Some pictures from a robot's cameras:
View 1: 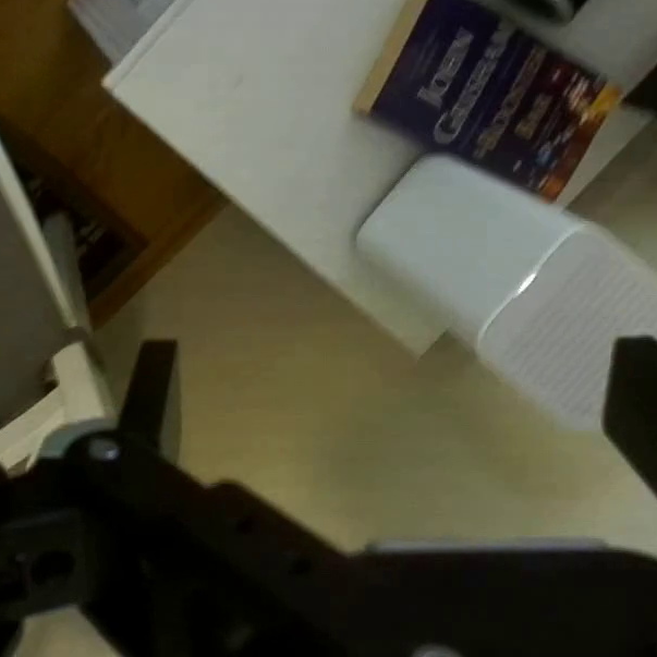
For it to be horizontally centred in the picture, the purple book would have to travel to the left.
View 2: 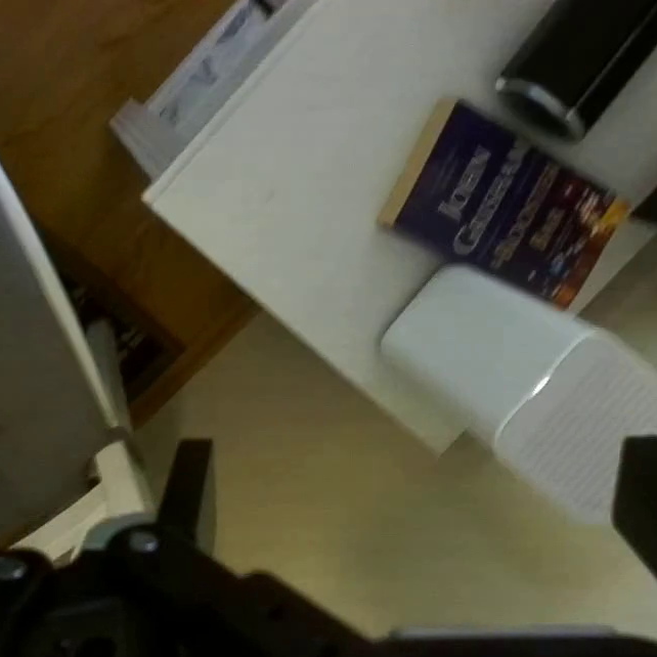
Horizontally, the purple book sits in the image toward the right.
